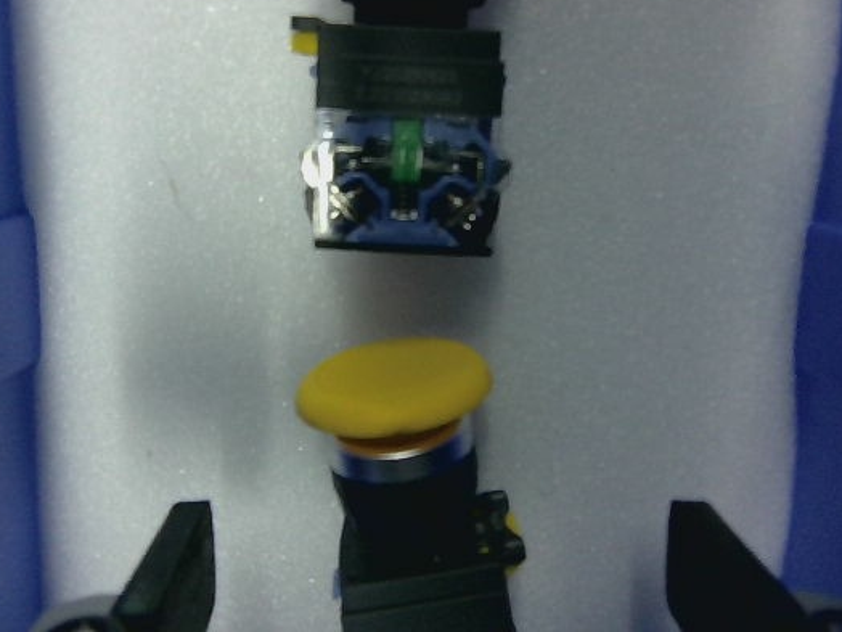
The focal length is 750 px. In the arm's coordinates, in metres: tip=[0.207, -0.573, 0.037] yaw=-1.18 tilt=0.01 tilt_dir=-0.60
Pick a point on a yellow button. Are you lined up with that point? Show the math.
Yellow button: at (412, 383)
Where the gripper would land: (447, 516)
Error right in the picture ~ -0.007 m
Error up in the picture ~ 0.032 m
Picture right, in the arm's axes = (cos(yaw), sin(yaw)) = (cos(-1.18), sin(-1.18)) = (0.381, -0.925)
Picture up, in the arm's axes = (-sin(yaw), cos(yaw)) = (0.925, 0.381)
Move = error right * picture right + error up * picture up = -0.007 * (0.381, -0.925) + 0.032 * (0.925, 0.381) = (0.027, 0.019) m
Target = tip + move = (0.207, -0.573) + (0.027, 0.019) = (0.234, -0.554) m
Length of the move = sqrt(0.027**2 + 0.019**2) = 0.033 m
Lined up (within 0.02 m)? 0.033 >= 0.02, so no
